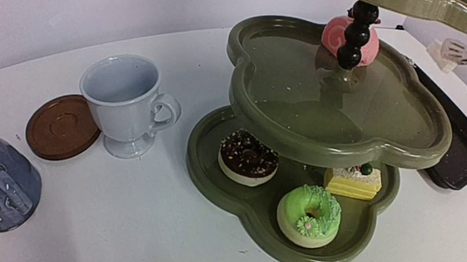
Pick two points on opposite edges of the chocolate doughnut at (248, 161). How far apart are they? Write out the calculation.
Real span ≈ 6.8 cm
Edges: (222, 142), (270, 178)
Apparent span = √((270 - 222)² + (178 - 142)²) = 60 px
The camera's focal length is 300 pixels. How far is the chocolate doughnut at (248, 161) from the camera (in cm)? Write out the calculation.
Depth = focal length × real span / apparent span = 300 × 6.8 / 60 = 34.0 cm
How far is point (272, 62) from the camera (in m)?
0.275
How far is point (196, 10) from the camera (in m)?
0.533
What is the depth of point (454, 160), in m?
0.446
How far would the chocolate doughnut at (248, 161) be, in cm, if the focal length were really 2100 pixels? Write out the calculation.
Depth = focal length × real span / apparent span = 2100 × 6.8 / 60 = 238.0 cm
